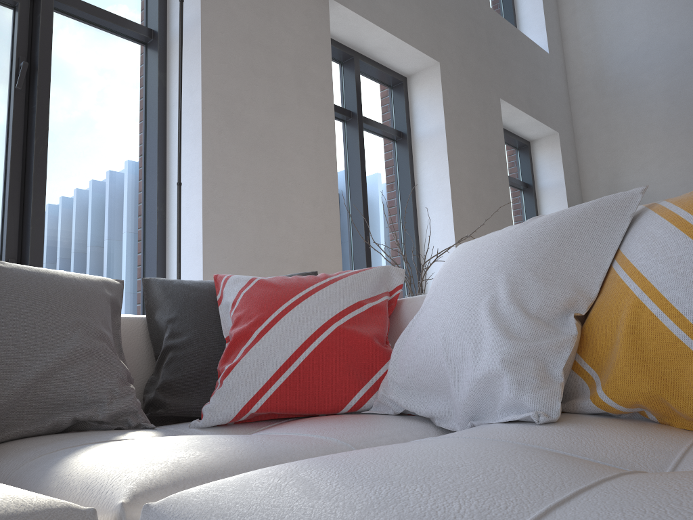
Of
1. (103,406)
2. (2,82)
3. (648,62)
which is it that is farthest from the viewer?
(648,62)

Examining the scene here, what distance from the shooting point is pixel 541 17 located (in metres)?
6.90

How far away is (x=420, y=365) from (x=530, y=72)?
19.2ft

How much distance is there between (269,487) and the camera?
584 millimetres

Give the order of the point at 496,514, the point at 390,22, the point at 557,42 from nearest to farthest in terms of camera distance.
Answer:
the point at 496,514 < the point at 390,22 < the point at 557,42

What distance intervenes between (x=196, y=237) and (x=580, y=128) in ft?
17.7

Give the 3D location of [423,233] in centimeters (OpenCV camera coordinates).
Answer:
(63, -22, 490)

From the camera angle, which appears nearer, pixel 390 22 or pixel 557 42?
pixel 390 22

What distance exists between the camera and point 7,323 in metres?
1.21

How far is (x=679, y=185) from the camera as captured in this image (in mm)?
6147

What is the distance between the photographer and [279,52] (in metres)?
3.58

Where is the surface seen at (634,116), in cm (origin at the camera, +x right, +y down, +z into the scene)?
(313, -155, 652)

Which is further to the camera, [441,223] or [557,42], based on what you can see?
[557,42]

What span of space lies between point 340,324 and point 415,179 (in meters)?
3.75

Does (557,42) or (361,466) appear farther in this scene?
(557,42)

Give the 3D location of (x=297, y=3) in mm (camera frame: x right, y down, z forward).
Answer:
(-309, -1615, 3774)

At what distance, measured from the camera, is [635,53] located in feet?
21.6

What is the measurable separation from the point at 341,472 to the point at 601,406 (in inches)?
20.0

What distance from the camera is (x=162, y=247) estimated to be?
10.4 ft

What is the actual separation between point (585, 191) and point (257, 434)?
6461 millimetres

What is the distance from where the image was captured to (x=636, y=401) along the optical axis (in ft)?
2.83

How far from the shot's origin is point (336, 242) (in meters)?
3.67

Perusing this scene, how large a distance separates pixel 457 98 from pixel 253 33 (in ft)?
7.19
